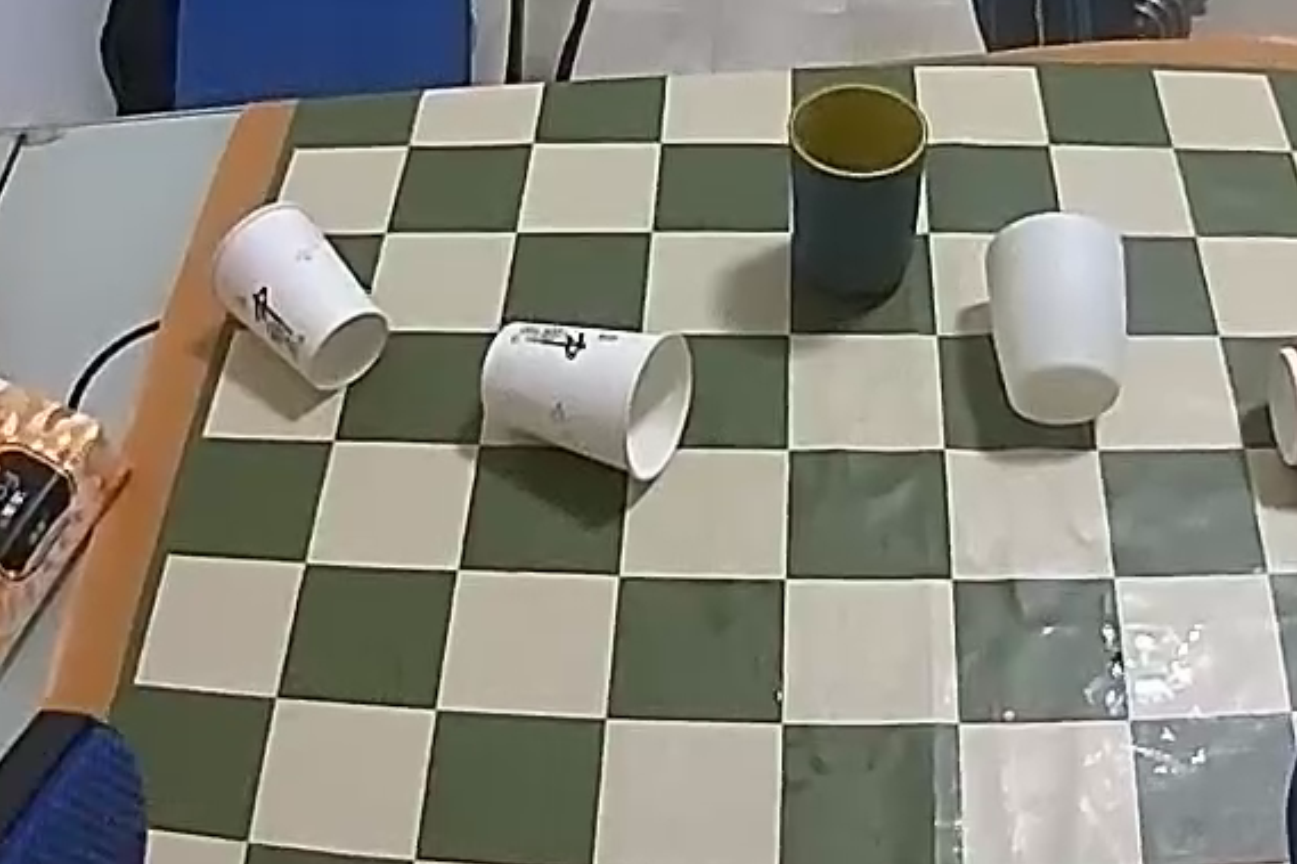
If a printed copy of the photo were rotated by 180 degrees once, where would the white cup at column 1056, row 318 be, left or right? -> left
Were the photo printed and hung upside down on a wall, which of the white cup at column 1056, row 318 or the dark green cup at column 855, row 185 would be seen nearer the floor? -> the dark green cup
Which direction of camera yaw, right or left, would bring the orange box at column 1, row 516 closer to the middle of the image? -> left
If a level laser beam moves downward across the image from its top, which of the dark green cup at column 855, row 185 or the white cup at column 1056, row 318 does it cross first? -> the dark green cup
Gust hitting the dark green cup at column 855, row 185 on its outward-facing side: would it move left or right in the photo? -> left
